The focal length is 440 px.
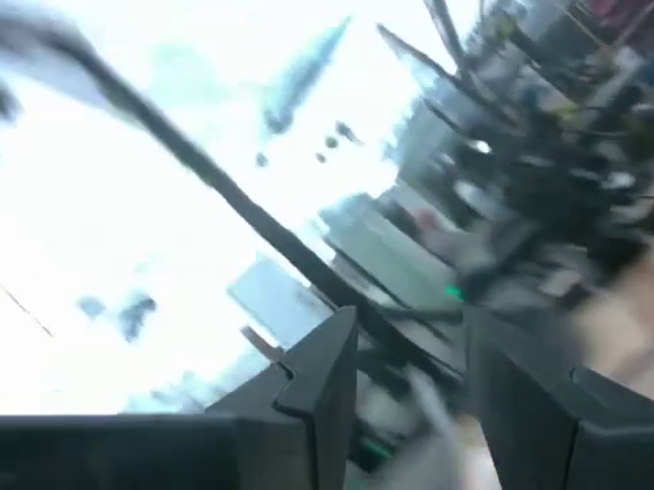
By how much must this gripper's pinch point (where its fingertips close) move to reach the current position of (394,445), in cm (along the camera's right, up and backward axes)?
(11.7, -39.0, -77.8)

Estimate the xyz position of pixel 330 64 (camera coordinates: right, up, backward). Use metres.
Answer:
(0.031, 1.269, -3.125)

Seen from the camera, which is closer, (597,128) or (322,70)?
(597,128)

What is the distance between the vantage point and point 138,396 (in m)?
3.137

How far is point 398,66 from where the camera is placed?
9.981ft

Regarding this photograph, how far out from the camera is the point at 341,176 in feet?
10.342

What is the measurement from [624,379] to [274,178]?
9.630ft

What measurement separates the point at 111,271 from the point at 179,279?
429mm

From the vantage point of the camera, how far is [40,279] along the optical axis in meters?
3.009

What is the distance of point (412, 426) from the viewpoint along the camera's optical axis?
2.904 feet

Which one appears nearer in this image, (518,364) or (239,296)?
(518,364)

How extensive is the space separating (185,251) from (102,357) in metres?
0.897

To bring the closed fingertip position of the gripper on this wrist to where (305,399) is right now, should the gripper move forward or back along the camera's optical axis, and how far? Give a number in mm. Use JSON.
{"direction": "back", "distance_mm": 45}

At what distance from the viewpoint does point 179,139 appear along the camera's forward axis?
1.166 m

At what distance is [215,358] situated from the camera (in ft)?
10.643

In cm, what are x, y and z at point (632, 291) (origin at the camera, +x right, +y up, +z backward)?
(42.1, -6.5, -56.8)

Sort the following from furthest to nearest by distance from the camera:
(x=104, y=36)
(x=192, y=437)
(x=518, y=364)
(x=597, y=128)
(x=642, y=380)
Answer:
1. (x=104, y=36)
2. (x=597, y=128)
3. (x=642, y=380)
4. (x=518, y=364)
5. (x=192, y=437)

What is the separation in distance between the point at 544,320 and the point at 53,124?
125.13 inches

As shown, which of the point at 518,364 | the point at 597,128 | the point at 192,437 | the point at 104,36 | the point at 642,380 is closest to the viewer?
the point at 192,437

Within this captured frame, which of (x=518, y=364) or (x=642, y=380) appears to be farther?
(x=642, y=380)

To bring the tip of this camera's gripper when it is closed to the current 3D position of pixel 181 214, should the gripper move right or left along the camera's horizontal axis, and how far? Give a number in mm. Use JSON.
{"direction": "left", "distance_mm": 993}

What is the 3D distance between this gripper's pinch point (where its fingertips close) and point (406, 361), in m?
0.722

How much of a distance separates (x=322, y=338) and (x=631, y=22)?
405.8 cm

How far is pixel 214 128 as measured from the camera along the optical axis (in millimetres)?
3183

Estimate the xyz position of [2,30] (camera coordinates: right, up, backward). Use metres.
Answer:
(-1.715, 1.140, -2.521)

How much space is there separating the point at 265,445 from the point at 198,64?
11.185 feet

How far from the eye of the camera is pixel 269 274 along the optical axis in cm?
332.1
